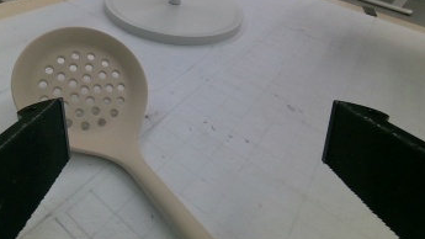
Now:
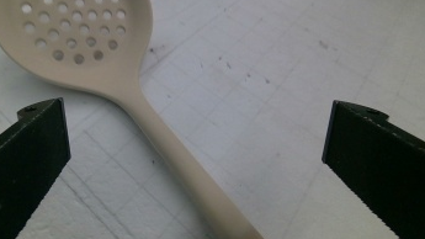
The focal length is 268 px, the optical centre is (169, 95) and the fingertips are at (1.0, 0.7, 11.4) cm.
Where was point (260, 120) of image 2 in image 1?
[243, 175]
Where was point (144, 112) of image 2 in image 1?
[143, 171]
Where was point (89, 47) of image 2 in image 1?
[94, 115]
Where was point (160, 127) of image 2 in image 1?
[157, 184]
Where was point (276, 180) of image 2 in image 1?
[260, 229]
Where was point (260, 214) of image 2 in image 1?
out of view
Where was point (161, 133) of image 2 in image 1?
[159, 190]
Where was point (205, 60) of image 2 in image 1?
[192, 124]
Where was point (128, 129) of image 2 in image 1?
[129, 187]
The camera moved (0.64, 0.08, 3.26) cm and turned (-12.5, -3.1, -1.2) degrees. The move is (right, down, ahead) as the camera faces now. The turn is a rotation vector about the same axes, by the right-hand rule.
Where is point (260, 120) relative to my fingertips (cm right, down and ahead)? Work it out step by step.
Same point in image 1: (243, 175)
Lens distortion: small
Without the rotation = (243, 175) rotated by (12.5, 3.1, 1.2) degrees = (255, 117)
Shift in x = 255 - 260 = -5 px, too small to triangulate
Depth by eye ≈ 17.8 cm
Right of the camera = (x - centre x) × depth / focal length = (260 - 169) × 17.8 / 268 = 6.0 cm
Down from the camera = (y - centre y) × depth / focal length = (120 - 95) × 17.8 / 268 = 1.7 cm
From the fingertips = (right, down, depth) - fingertips = (6.0, 1.7, 17.8) - (1.0, 0.7, 11.4) = (5.0, 1.0, 6.4) cm
Is that point where the fingertips would close? no
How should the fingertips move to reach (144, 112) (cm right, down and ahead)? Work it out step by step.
Same point in image 1: (143, 171)
Lens distortion: small
Without the rotation = (143, 171) rotated by (12.5, 3.1, 1.2) degrees = (157, 110)
Shift in x = 157 - 144 = 13 px
Pixels from centre = 157 - 169 = -12 px
Depth = (focal length × move right - pixels from centre × move ahead) / shift = (268 × 0.64 - (-12) × 3.26) / 13 = (171.52 - (-39.12)) / 13 = 210.64 / 13 = 16.2 cm
Right of the camera = (x - centre x) × depth / focal length = (144 - 169) × 16.2 / 268 = -1.5 cm
Down from the camera = (y - centre y) × depth / focal length = (112 - 95) × 16.2 / 268 = 1.0 cm
From the fingertips = (right, down, depth) - fingertips = (-1.5, 1.0, 16.2) - (1.0, 0.7, 11.4) = (-2.5, 0.3, 4.8) cm
Is that point where the fingertips would close? no
